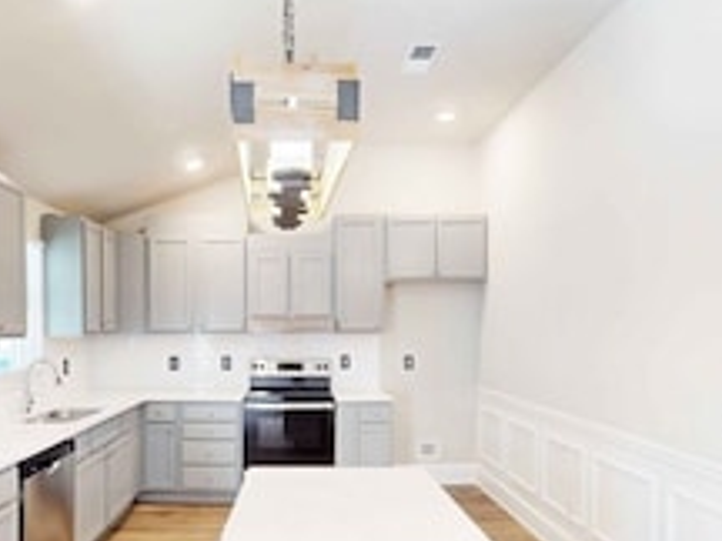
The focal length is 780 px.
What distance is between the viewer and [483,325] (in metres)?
6.39

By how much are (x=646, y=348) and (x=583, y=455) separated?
95cm

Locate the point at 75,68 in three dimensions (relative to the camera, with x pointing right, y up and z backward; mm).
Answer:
(-1293, 886, -3416)

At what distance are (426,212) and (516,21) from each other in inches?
102

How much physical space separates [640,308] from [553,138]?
154cm

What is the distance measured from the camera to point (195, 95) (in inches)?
165

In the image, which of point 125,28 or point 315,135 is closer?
point 315,135

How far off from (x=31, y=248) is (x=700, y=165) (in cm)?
415

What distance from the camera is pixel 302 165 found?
6.43ft

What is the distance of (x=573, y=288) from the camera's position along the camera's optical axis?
4457 millimetres

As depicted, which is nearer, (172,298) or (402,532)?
(402,532)

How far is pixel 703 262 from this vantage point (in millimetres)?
3105

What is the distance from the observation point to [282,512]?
7.18 ft

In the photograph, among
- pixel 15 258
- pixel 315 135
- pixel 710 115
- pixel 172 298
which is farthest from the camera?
pixel 172 298

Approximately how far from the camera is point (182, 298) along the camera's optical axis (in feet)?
20.0

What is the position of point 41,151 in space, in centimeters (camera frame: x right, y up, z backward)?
(-182, 65, -427)

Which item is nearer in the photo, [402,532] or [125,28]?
[402,532]

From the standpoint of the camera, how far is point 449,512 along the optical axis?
2.23m

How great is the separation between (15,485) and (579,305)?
301 centimetres

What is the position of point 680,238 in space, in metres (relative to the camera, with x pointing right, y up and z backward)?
(1.26, 0.11, -3.28)

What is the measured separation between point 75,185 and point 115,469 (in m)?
1.91

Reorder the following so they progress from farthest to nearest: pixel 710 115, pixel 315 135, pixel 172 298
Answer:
pixel 172 298
pixel 710 115
pixel 315 135

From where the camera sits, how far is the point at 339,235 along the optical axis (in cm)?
623
